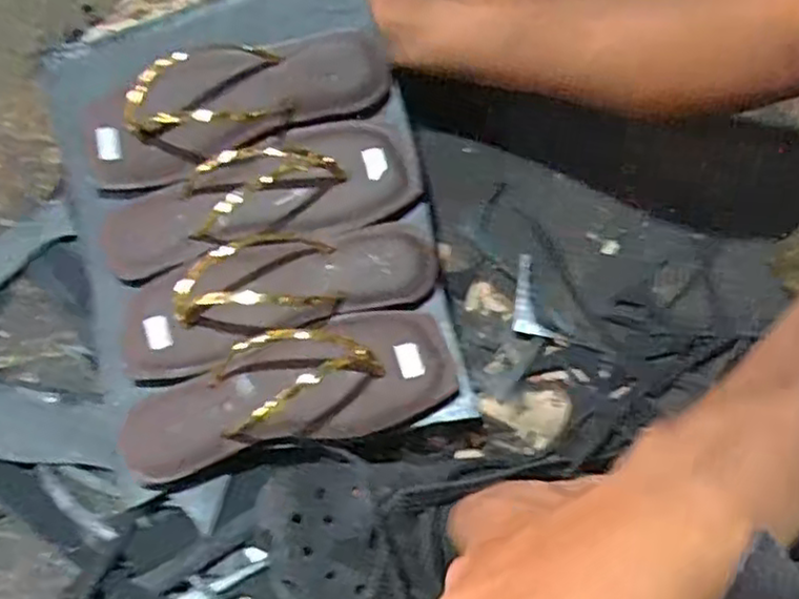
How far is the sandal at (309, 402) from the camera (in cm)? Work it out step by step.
Opposite edges: (119, 436), (451, 353)
Real span ≈ 23.4 cm
Apparent span = sqrt((451 - 119)^2 + (436 - 353)^2) = 342 px
Focal length ≈ 740 px
Distance from the camera = focal length * real span / apparent span = 740 * 23.4 / 342 = 50.6 cm
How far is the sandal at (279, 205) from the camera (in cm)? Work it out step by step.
Opposite edges: (100, 238), (417, 158)
Real span ≈ 24.8 cm
Apparent span = sqrt((417 - 100)^2 + (238 - 158)^2) = 327 px
Distance from the camera = focal length * real span / apparent span = 740 * 24.8 / 327 = 56.1 cm
